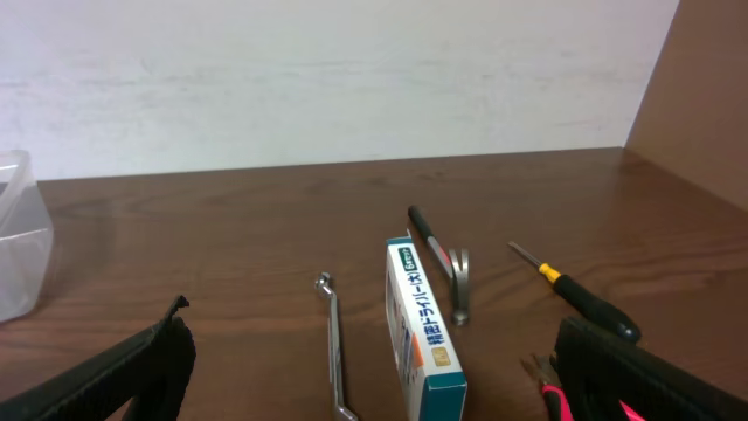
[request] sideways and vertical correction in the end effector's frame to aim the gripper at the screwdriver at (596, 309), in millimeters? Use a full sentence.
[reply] In the tool frame, pointing the fingers straight at the screwdriver at (596, 309) calls for a shift of 188 mm to the right and 136 mm down.
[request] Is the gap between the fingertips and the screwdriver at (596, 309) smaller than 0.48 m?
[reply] yes
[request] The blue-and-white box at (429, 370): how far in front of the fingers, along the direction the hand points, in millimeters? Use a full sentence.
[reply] Along where the gripper points, the separation between its tips and the blue-and-white box at (429, 370) is 72 mm.
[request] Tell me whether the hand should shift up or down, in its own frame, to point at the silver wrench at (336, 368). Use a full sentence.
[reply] For pointing at the silver wrench at (336, 368), the required vertical shift in the end effector's frame is down.
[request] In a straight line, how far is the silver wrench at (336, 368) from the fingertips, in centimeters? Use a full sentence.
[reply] The straight-line distance between the gripper tips and the silver wrench at (336, 368) is 20.5 cm.
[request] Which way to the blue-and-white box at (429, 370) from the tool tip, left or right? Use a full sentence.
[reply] The blue-and-white box at (429, 370) is positioned to the gripper's right.
